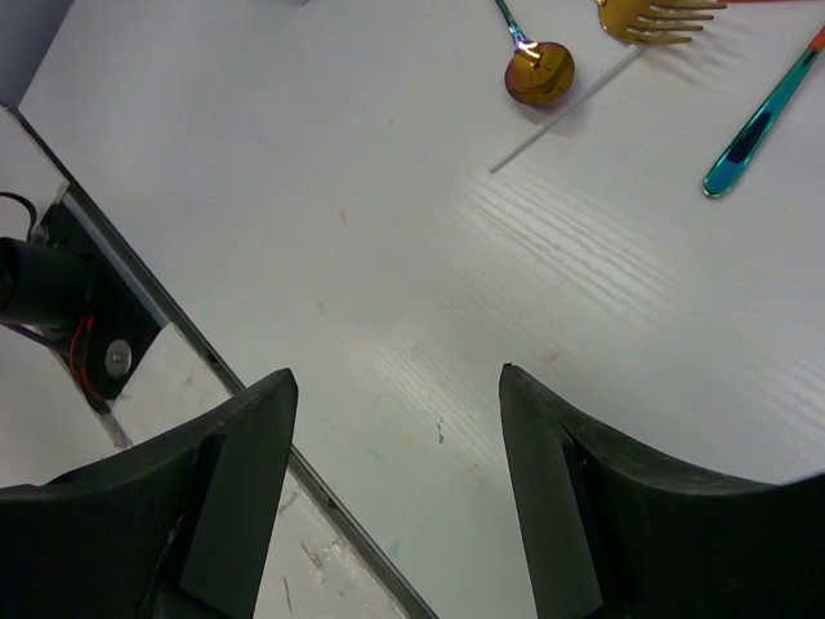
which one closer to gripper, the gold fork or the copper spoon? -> the copper spoon
